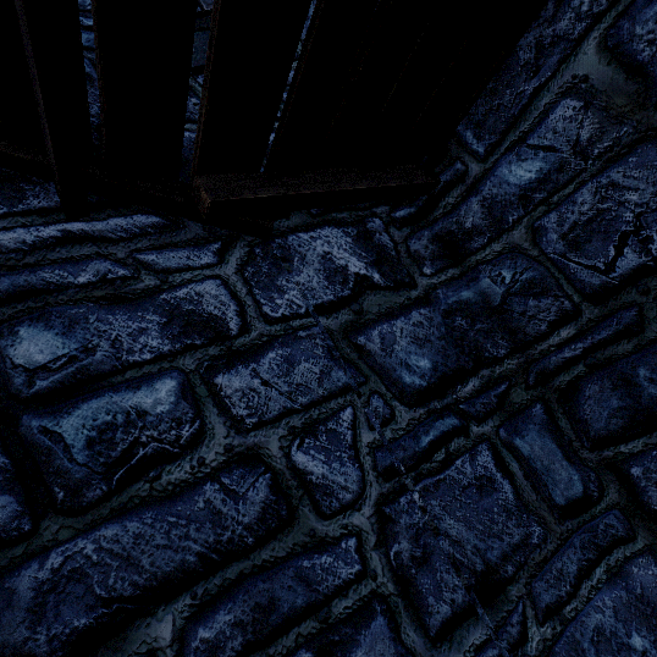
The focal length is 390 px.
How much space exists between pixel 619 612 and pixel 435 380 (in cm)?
135

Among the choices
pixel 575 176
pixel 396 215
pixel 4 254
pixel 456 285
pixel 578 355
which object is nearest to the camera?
pixel 4 254

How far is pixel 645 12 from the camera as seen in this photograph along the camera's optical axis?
1.75 m

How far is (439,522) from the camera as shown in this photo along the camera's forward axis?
1.72 metres

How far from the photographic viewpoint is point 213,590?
1.26 meters

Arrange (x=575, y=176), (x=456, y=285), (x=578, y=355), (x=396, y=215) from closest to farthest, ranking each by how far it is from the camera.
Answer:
1. (x=575, y=176)
2. (x=578, y=355)
3. (x=456, y=285)
4. (x=396, y=215)

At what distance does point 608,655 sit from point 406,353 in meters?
1.59

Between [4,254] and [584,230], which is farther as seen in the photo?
[584,230]

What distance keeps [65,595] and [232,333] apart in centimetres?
109

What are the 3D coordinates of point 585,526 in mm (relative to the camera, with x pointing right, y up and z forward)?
(1317, -1025, 2037)

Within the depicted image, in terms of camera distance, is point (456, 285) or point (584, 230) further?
point (456, 285)

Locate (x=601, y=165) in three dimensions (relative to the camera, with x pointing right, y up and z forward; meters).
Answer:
(1.30, 0.77, 1.98)

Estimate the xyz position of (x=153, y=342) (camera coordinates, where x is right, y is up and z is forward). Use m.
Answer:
(-0.74, -0.06, 1.61)

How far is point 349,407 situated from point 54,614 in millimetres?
1275

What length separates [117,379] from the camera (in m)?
1.48

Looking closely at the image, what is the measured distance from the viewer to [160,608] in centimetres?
118

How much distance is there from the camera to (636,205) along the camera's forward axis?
1908mm

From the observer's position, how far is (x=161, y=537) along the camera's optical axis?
128 centimetres

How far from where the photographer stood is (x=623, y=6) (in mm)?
1794

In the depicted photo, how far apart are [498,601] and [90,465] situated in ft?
5.66

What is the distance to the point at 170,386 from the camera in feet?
5.09

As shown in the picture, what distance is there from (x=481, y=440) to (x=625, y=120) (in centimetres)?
162

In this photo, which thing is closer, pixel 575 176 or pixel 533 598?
pixel 533 598
